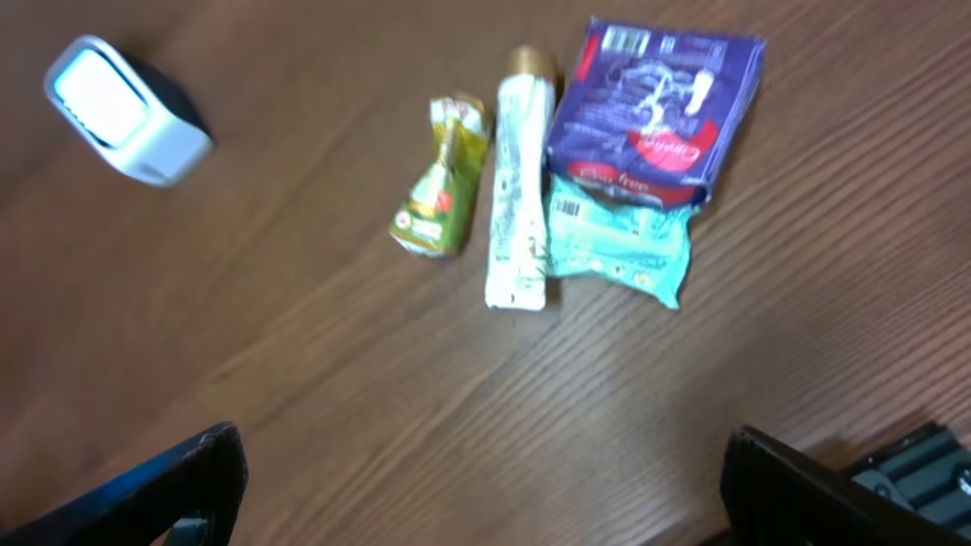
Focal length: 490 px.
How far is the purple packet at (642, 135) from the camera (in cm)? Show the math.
Actual size ~ 12.5 cm
Opposite edges: (619, 197), (681, 32)
Apparent size = sqrt((681 - 619)**2 + (197 - 32)**2) = 176 px
Depth = focal length * actual size / apparent size = 490 * 12.5 / 176 = 34.8 cm
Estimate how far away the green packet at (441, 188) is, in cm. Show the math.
Actual size ~ 13.8 cm
Opposite edges: (419, 254), (472, 99)
Apparent size = sqrt((472 - 419)**2 + (254 - 99)**2) = 164 px
Depth = focal length * actual size / apparent size = 490 * 13.8 / 164 = 41.2 cm
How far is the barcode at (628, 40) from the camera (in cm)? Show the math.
Actual size ~ 3.2 cm
Opposite edges: (604, 37), (646, 43)
Apparent size = sqrt((646 - 604)**2 + (43 - 37)**2) = 42 px
Depth = focal length * actual size / apparent size = 490 * 3.2 / 42 = 37.3 cm
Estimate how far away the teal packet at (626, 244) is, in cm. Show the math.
Actual size ~ 11.0 cm
Opposite edges: (548, 227), (690, 259)
Apparent size = sqrt((690 - 548)**2 + (259 - 227)**2) = 146 px
Depth = focal length * actual size / apparent size = 490 * 11.0 / 146 = 36.9 cm
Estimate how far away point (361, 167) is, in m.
0.49
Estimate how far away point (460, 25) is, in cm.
46.9
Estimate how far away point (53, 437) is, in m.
0.59
